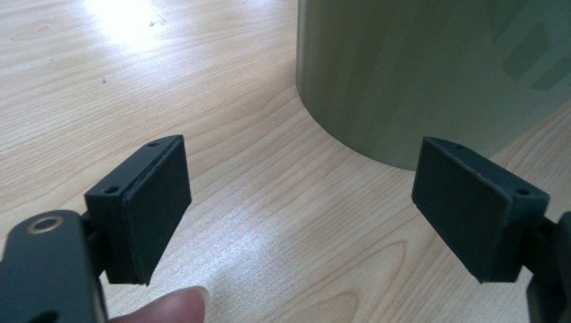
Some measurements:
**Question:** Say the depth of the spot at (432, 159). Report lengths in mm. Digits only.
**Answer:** 93

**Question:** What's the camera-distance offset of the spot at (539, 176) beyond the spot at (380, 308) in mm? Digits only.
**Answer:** 53

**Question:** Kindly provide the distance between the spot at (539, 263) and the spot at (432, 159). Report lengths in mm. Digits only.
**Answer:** 38

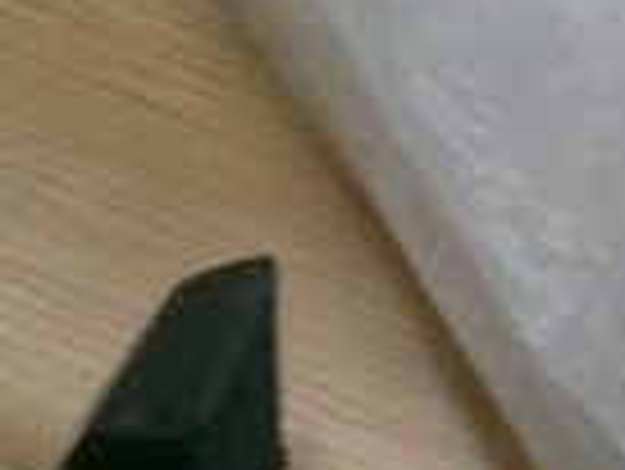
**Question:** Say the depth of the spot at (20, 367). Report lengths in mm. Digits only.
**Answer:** 128

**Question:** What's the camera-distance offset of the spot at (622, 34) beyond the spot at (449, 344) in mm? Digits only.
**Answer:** 26

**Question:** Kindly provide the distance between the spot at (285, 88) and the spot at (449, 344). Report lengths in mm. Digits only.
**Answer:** 48

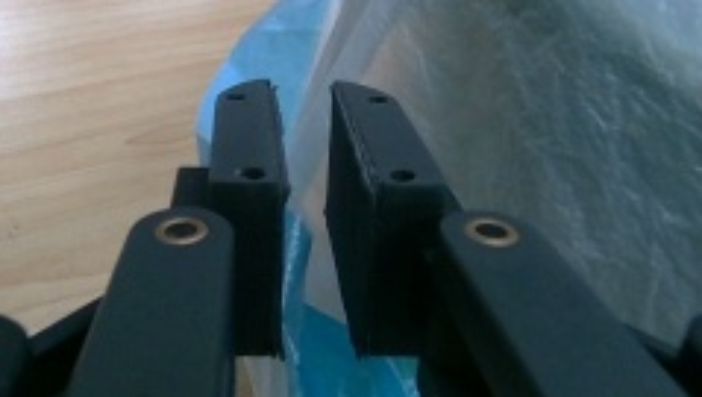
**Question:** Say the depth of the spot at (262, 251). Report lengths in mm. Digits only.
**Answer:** 86

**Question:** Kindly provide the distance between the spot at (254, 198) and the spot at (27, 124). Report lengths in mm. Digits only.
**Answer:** 251

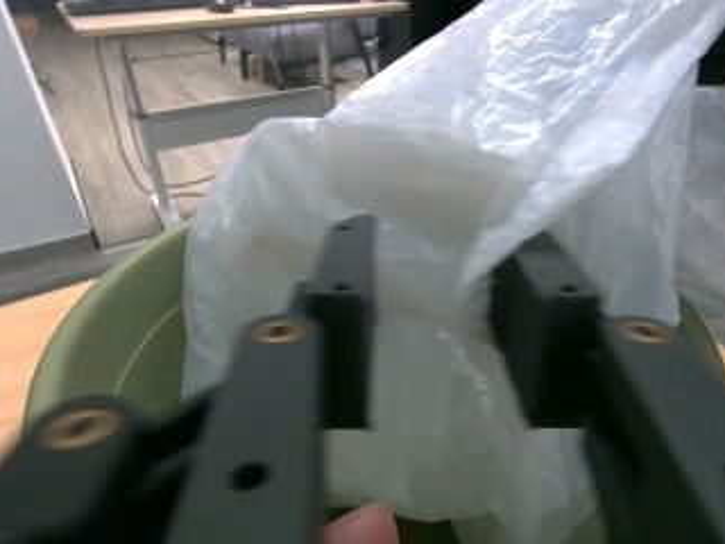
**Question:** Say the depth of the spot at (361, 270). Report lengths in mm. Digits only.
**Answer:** 89

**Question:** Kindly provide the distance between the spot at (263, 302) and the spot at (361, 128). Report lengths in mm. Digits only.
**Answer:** 61

